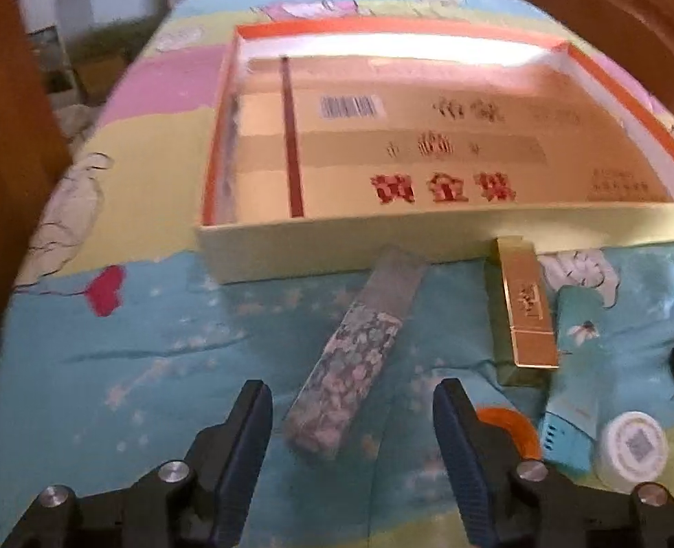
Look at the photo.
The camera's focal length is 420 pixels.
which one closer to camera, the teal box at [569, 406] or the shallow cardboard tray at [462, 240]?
Pretty sure it's the teal box.

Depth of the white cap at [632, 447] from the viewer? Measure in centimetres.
11.4 cm or so.

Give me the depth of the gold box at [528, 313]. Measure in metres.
About 0.146 m.

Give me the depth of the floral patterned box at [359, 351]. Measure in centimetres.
Around 13.4 cm.

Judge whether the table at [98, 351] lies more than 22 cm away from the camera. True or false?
false

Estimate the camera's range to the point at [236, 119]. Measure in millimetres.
It's about 236 mm away.

